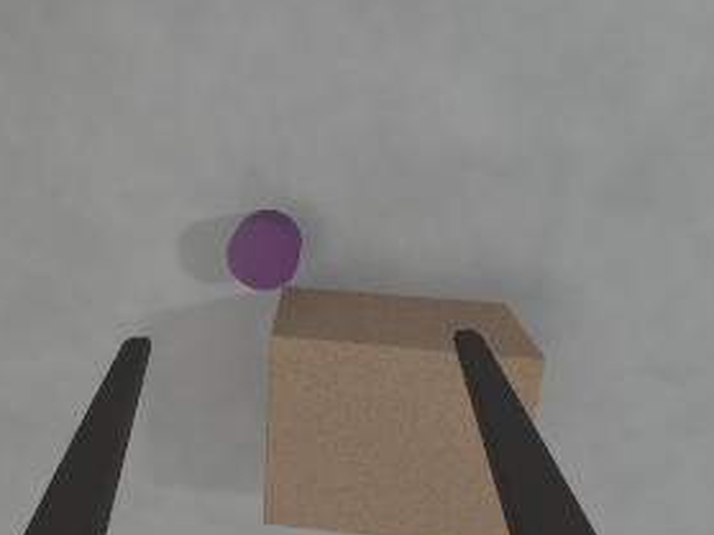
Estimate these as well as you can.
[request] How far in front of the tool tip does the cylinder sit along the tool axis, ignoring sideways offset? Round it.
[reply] About 11 centimeters
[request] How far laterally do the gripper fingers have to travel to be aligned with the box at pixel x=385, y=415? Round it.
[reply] Right by 4 centimeters
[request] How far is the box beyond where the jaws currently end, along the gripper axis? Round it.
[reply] About 4 centimeters
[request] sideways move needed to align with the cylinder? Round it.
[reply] Left by 2 centimeters
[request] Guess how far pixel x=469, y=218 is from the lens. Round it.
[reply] About 29 centimeters
